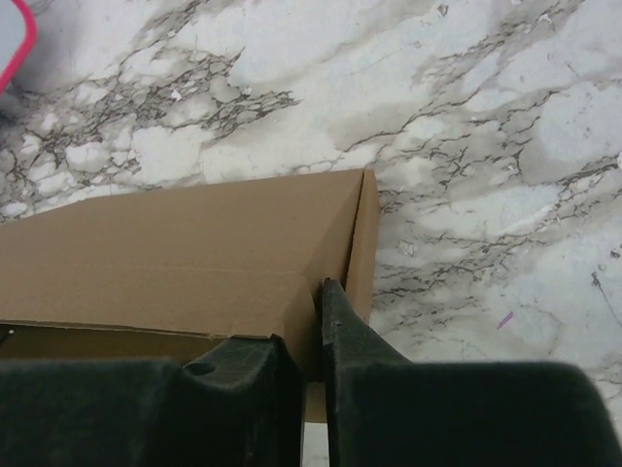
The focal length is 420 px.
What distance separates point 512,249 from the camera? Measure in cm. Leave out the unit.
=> 22.6
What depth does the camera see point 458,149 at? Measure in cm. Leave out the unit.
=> 24.0
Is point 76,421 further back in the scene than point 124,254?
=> no
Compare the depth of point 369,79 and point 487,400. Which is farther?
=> point 369,79
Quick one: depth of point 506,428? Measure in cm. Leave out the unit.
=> 2.9
